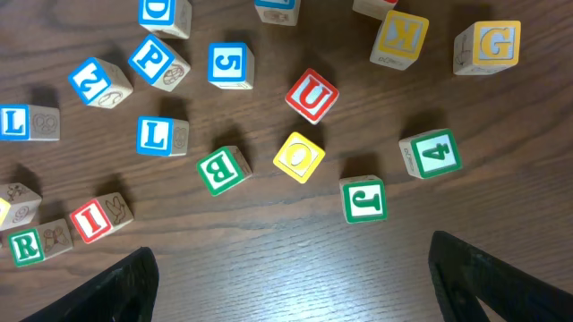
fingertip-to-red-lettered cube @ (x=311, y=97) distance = 5.8 inches
